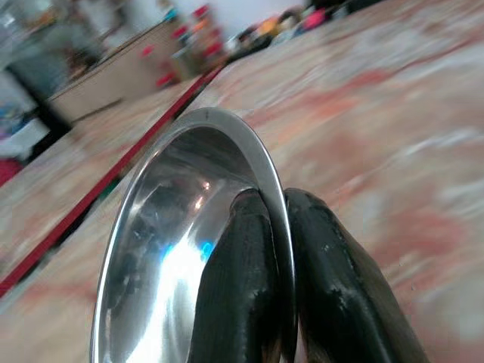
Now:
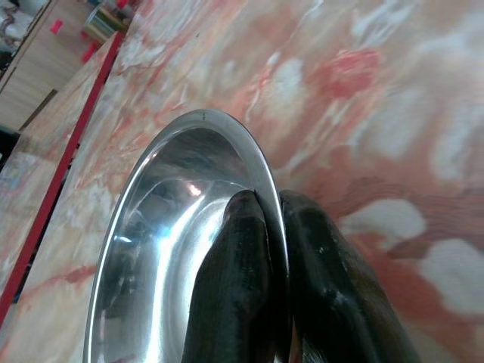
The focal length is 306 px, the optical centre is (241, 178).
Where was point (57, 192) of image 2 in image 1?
[95, 199]
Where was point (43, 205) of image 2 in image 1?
[78, 206]
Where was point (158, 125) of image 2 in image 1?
hidden
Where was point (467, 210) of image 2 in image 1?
out of view
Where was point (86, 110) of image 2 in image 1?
[148, 134]
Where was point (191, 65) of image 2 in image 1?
hidden
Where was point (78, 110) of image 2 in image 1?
[140, 132]
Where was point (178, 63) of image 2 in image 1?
hidden
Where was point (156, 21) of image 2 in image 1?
[241, 88]
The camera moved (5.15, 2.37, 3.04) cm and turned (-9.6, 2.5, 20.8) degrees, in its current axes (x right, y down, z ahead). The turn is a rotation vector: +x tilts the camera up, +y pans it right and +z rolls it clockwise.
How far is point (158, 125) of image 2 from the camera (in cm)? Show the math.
In image 1: hidden, so can't triangulate
Estimated depth ≈ 37.2 cm
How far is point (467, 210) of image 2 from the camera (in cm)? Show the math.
In image 1: out of view, so can't triangulate
Estimated depth ≈ 11.9 cm
